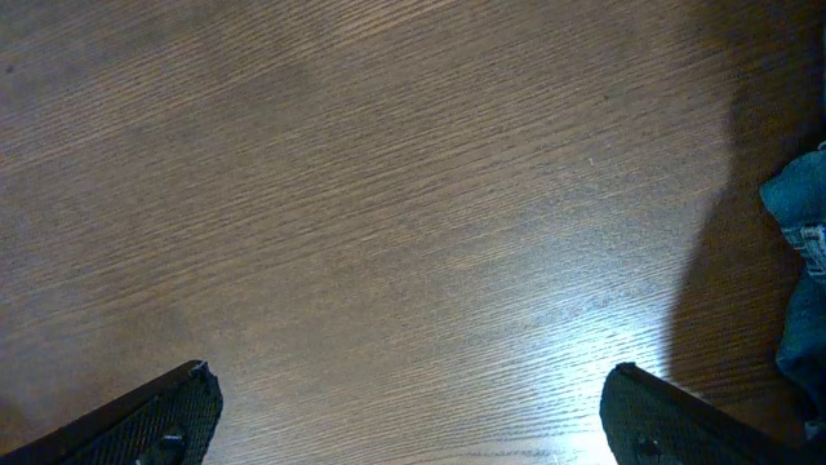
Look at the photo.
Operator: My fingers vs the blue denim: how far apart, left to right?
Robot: right by 20.4 centimeters
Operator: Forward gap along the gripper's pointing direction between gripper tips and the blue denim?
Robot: around 13.9 centimeters
